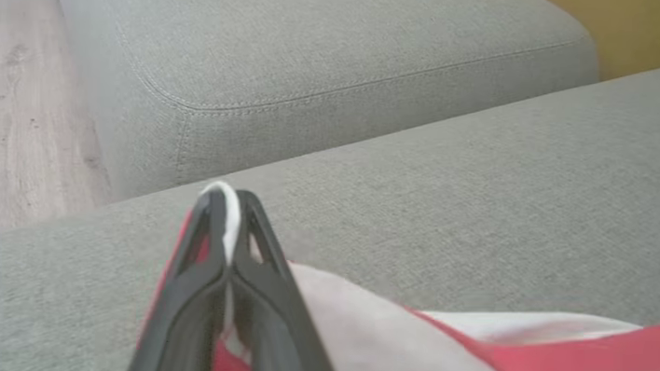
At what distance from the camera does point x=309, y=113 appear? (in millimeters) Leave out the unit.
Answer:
398
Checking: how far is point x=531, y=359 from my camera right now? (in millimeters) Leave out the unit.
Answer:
150
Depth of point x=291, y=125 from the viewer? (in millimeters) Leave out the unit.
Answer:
390
